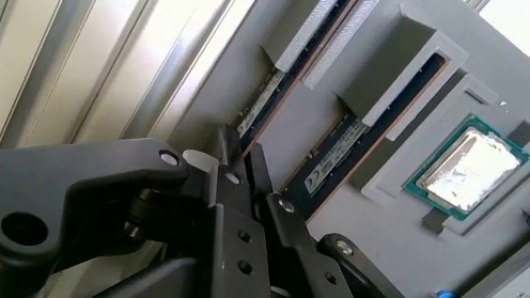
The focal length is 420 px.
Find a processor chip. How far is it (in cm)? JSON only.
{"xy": [474, 161], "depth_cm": 16.3}
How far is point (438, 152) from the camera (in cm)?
16.3
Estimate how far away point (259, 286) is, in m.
0.08
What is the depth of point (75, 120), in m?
0.16
